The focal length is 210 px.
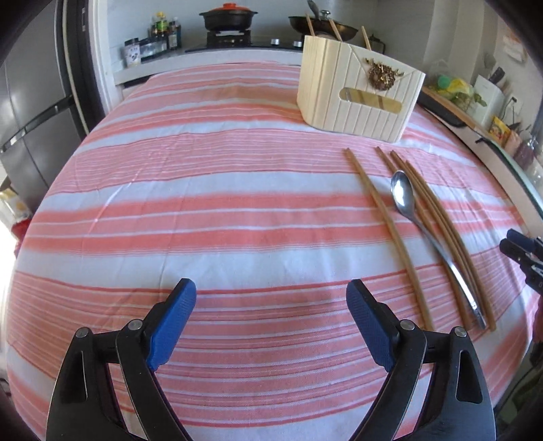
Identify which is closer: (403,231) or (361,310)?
(361,310)

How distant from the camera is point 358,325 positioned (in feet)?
0.300

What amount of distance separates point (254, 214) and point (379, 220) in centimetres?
10.6

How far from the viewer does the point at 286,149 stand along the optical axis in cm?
21.1

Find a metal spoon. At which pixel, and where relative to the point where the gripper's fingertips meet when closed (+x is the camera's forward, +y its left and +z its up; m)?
[401,196], offset (0.034, -0.122, 0.060)

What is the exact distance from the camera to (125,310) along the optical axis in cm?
10.2

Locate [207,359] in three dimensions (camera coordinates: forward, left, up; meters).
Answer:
(0.093, 0.034, -0.073)

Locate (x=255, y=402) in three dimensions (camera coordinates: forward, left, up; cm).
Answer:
(8.0, 0.8, -9.3)

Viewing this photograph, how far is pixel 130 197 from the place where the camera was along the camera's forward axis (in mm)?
158

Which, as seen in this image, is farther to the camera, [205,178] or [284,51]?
[284,51]

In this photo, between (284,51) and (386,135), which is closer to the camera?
(386,135)

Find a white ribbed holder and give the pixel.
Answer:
[356,101]

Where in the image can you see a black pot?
(227, 17)

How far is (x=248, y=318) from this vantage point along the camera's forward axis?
111 millimetres

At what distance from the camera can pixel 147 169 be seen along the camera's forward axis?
0.181m

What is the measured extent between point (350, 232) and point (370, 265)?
0.098ft

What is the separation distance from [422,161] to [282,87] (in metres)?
0.297

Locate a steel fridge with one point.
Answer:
[30, 112]

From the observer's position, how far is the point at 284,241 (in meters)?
0.144

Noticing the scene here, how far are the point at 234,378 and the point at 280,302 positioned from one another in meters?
0.053

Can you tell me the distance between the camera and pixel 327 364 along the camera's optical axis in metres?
0.095

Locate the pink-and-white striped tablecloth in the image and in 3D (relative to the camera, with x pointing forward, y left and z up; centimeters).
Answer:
(203,203), at (16.0, 5.2, 1.7)
